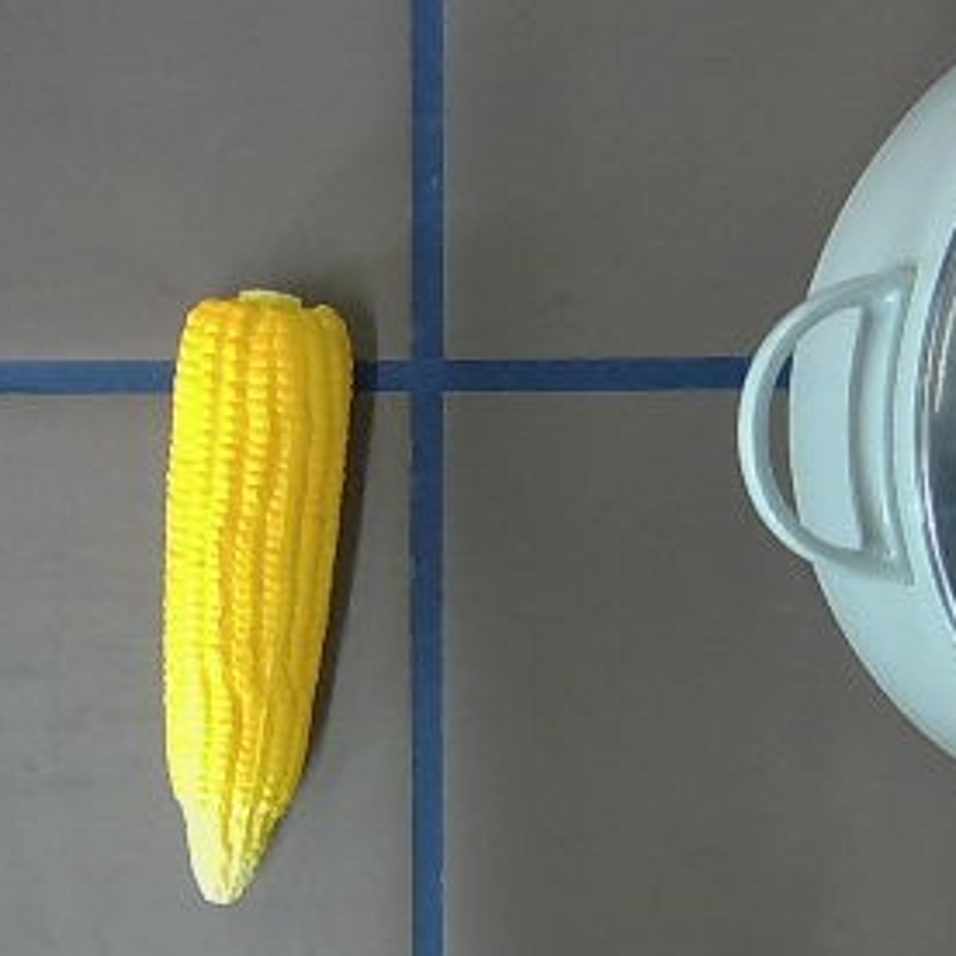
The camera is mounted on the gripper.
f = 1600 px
Input: If the hand sits mid-frame, which side of it, left or right, has more room to spare because of the corn?
Output: right
Input: If you stood in front of the camera looking at it, would the corn be on your left?
Output: no
